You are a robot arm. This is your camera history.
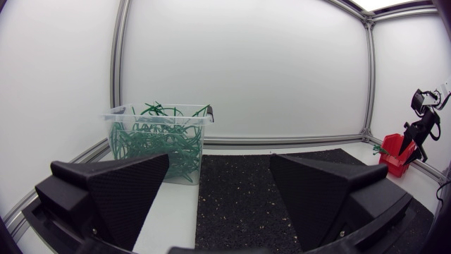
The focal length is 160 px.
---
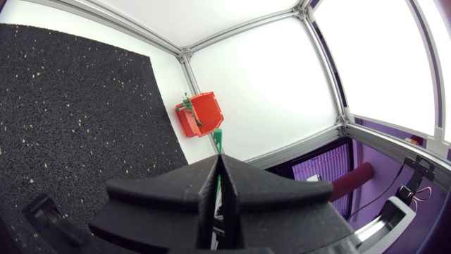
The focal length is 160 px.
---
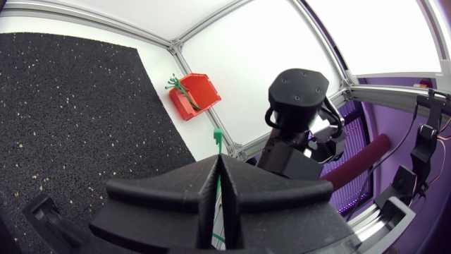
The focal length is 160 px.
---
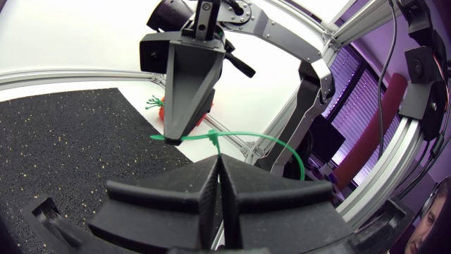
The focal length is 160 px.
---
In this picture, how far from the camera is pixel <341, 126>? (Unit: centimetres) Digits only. 205.1
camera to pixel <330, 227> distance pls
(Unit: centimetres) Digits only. 2.5
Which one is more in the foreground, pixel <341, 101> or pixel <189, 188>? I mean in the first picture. pixel <189, 188>
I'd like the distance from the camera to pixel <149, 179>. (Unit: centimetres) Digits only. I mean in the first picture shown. 7.7
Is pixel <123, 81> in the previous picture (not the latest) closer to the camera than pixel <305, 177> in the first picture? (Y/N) N.
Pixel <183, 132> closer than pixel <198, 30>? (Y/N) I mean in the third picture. Y.
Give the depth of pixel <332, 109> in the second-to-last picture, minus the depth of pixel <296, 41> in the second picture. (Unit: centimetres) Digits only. -56.8
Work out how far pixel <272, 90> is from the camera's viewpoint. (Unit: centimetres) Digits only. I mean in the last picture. 76.1
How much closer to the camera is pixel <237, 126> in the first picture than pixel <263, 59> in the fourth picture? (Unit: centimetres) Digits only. 10.5
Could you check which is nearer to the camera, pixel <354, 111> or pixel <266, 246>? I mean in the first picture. pixel <266, 246>
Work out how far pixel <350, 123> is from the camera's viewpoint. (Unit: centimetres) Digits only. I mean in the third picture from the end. 65.5
